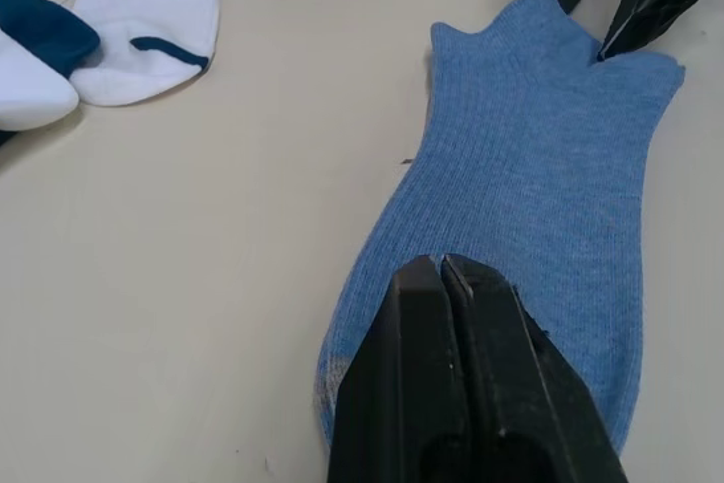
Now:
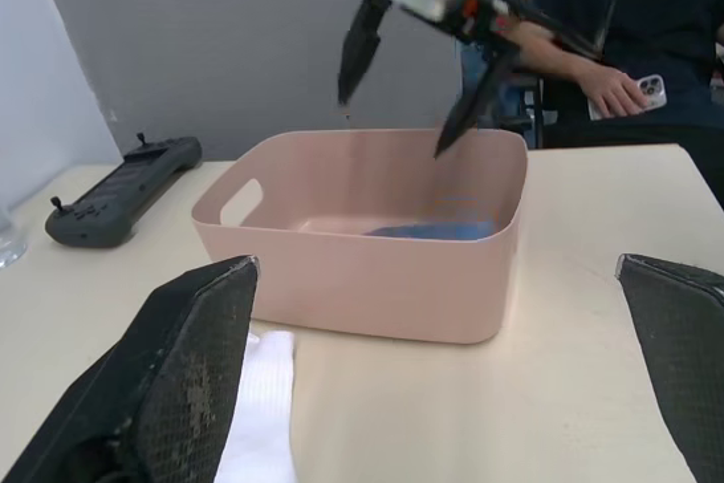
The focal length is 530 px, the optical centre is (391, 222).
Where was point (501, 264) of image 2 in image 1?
out of view
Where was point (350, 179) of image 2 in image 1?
out of view
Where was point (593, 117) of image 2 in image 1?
out of view
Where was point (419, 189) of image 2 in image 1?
out of view
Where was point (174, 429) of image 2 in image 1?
on the gripper
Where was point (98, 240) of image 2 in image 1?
out of view
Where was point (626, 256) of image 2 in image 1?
on the gripper
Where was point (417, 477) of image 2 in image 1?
[339, 1]
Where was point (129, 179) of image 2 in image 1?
out of view
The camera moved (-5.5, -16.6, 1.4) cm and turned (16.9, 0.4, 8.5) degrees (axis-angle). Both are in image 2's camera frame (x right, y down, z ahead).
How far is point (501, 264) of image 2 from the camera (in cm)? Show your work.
Same point in image 1: out of view, so can't triangulate
Depth by eye ≈ 31.7 cm
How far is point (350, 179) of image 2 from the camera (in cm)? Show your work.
Same point in image 1: out of view, so can't triangulate
Depth by eye ≈ 48.7 cm
